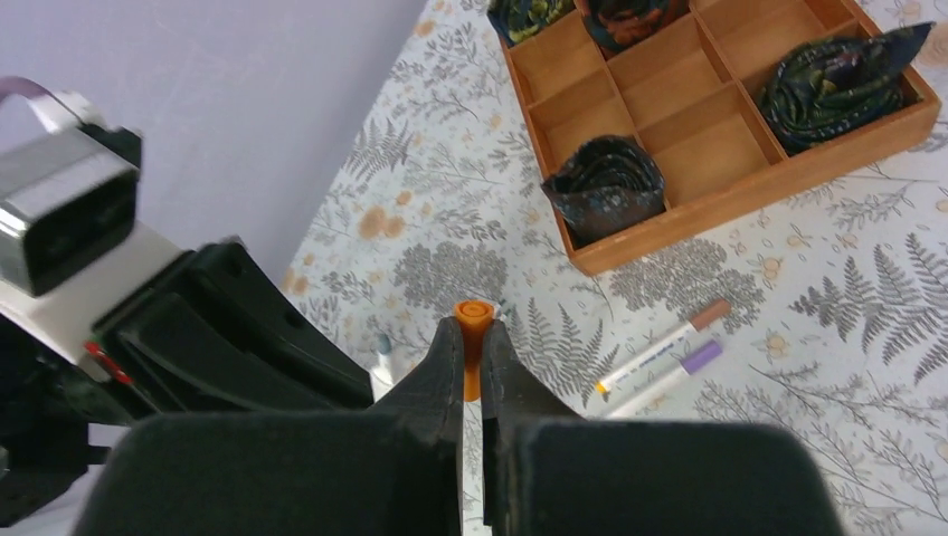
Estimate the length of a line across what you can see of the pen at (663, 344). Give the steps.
True size ~ 12.2 cm
Endpoints: (597, 389), (727, 302)
Size in the image = sqrt((727 - 597)**2 + (389 - 302)**2) = 156 px
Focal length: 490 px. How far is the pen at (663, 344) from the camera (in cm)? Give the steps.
Distance from the camera = focal length * true size / size in the image = 490 * 12.2 / 156 = 38.3 cm
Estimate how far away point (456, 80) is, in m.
0.621
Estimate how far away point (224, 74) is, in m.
0.590
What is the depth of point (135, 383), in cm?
17.0
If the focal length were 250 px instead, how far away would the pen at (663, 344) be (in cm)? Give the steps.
Distance from the camera = focal length * true size / size in the image = 250 * 12.2 / 156 = 19.6 cm
